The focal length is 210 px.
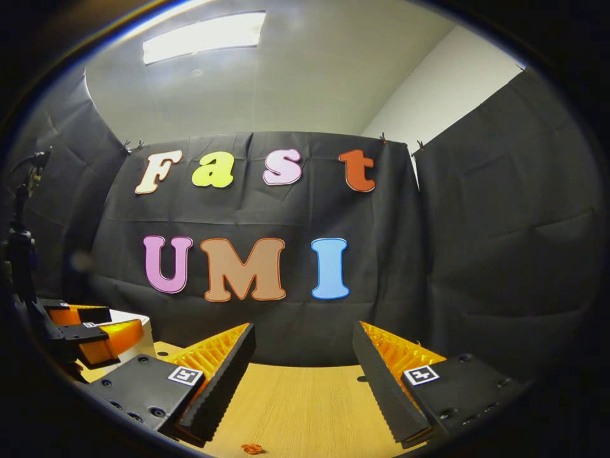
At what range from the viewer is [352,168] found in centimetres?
102.1

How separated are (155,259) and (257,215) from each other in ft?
1.89

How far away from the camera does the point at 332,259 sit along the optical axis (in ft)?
2.81

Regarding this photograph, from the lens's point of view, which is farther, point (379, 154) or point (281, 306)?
point (379, 154)

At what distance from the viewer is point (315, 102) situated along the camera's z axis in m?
1.98

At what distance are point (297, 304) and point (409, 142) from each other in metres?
1.51

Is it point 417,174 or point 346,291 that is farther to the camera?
point 417,174

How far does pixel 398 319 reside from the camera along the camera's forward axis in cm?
76.8

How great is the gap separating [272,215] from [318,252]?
0.27 m

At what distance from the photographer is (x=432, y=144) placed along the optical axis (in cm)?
95.0

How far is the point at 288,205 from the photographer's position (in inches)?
36.62

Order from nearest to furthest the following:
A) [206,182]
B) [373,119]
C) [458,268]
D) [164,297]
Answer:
[458,268] → [164,297] → [206,182] → [373,119]

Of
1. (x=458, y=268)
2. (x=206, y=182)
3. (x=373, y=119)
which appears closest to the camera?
(x=458, y=268)

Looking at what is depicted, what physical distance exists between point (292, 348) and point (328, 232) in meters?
0.59

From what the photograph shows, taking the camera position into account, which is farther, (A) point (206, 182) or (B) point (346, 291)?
(A) point (206, 182)

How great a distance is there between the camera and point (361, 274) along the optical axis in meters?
0.83

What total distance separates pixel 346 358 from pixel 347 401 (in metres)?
0.31

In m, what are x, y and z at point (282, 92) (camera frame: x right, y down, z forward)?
(-0.222, -1.666, 1.787)

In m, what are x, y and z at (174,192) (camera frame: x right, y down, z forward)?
(-0.701, -0.244, 0.965)

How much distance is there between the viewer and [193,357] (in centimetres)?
8.1

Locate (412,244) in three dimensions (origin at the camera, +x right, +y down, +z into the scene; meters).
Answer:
(0.492, 0.070, 0.873)

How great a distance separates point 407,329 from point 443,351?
22.8cm

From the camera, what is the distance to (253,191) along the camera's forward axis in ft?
3.22
